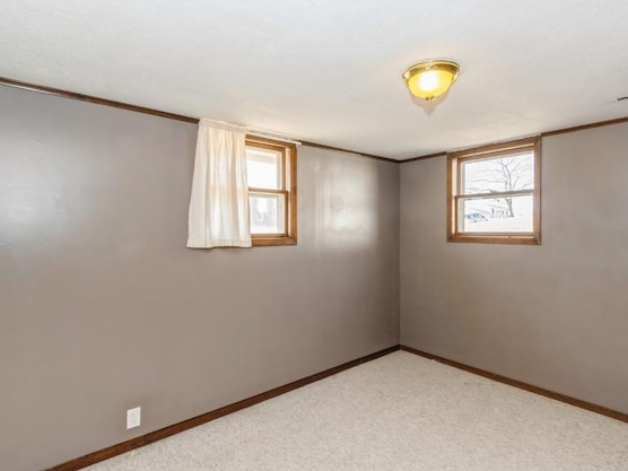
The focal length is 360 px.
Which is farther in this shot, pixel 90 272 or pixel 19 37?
pixel 90 272

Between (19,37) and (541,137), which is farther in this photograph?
(541,137)

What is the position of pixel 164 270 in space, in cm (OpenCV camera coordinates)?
(-110, 26, 271)

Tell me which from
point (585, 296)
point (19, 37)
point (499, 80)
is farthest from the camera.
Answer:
point (585, 296)

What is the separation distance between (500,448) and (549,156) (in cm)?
246

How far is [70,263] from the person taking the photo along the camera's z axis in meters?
2.35

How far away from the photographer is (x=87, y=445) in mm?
2406

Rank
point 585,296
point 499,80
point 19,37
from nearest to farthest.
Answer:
point 19,37 < point 499,80 < point 585,296

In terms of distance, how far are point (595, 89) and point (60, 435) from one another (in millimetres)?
3982

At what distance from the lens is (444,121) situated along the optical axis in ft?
9.40

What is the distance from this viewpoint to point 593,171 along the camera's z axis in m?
2.90

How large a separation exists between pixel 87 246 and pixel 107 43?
1288 mm

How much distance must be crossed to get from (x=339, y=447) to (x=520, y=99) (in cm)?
270

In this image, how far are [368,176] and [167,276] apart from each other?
8.17 ft

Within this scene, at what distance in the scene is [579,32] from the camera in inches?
60.8

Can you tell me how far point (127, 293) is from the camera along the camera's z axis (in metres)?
2.55

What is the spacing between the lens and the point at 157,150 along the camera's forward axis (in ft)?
8.80

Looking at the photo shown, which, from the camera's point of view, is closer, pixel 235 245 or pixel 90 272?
pixel 90 272

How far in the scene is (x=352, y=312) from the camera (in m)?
4.04

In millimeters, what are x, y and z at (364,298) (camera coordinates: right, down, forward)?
(587, 734, 4161)

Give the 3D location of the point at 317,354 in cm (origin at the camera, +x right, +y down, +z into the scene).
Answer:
(4, 122, 370)

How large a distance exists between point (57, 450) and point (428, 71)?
312cm

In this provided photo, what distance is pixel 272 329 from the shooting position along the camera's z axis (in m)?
3.35
